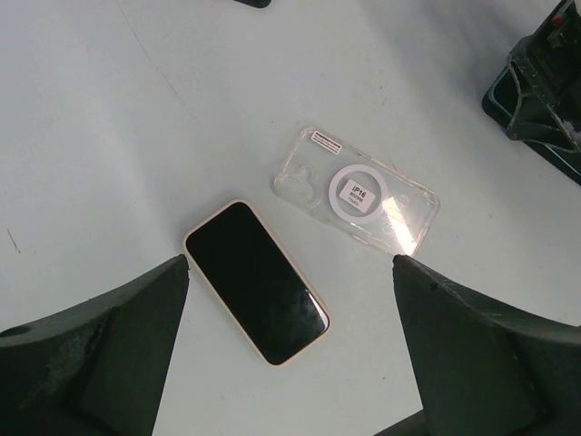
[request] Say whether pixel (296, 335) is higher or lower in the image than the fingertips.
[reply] lower
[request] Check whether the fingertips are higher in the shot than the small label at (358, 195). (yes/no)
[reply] no
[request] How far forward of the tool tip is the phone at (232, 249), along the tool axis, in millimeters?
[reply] 105 millimeters
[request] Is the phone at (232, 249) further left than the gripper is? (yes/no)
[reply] yes
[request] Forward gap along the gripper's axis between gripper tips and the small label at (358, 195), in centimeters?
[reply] 15.0 centimeters
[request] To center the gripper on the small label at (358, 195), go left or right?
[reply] right
